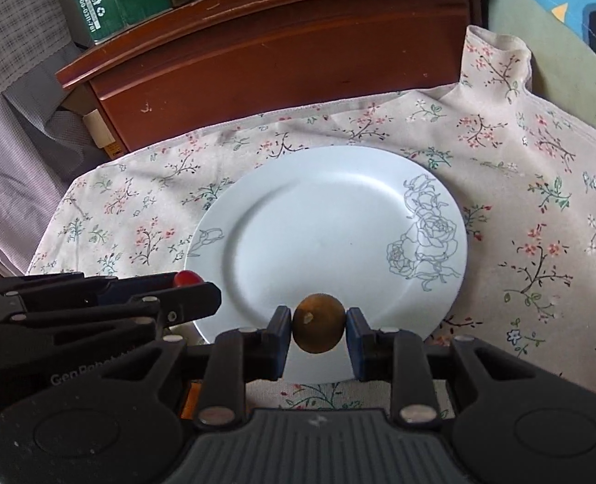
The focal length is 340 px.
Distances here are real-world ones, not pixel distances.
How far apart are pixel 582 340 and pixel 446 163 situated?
176mm

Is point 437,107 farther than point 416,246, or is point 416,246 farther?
point 437,107

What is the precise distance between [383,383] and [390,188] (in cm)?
14.9

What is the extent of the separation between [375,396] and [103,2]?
1.352 ft

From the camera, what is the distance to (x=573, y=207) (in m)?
0.200

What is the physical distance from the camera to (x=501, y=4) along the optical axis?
8.84 inches

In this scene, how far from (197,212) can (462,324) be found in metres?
0.239

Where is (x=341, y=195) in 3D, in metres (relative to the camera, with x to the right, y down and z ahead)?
(0.035, -0.037, 0.273)

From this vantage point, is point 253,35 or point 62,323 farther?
point 253,35

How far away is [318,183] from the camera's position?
28.8 centimetres

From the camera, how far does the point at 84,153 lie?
53.4 cm

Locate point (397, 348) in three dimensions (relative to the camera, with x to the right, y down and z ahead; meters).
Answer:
(0.026, 0.029, 0.087)

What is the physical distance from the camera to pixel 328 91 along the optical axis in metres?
0.342

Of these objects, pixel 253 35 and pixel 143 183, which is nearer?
pixel 253 35

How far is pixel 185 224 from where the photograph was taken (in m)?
0.302

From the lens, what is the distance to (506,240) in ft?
0.694

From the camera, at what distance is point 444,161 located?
0.853ft

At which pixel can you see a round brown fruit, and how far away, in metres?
(318,329), 0.135 metres
